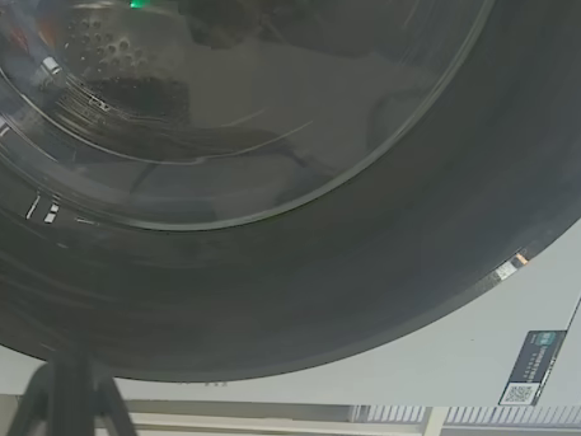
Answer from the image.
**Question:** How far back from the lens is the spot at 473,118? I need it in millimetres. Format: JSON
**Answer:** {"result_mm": 355}

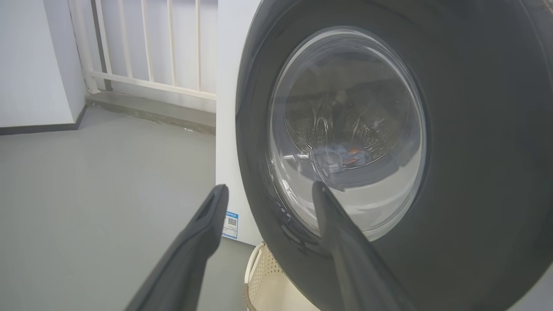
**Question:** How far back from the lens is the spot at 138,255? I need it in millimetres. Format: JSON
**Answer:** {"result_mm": 582}

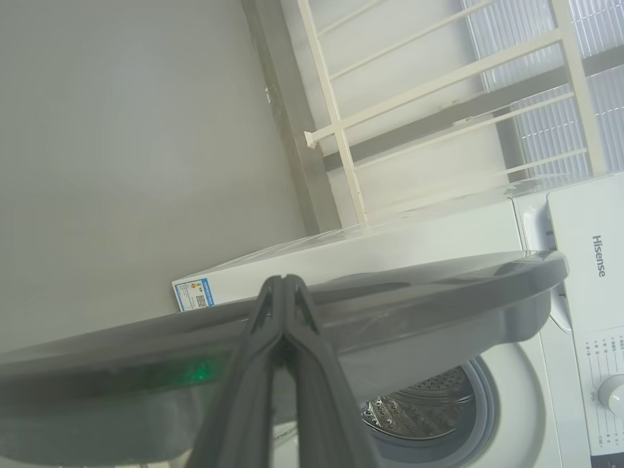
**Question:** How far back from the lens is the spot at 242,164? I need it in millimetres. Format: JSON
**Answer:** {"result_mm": 1028}

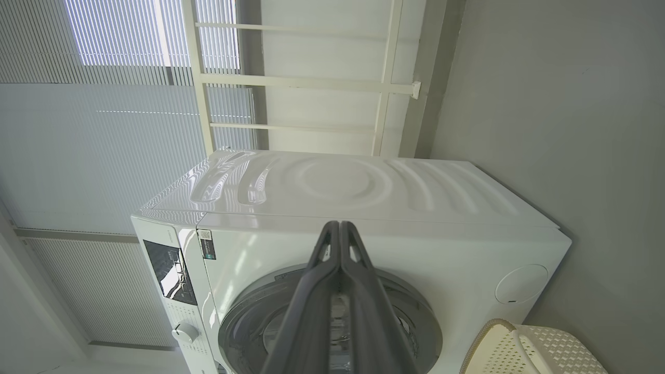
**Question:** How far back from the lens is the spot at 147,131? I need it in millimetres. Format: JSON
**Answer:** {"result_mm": 1145}

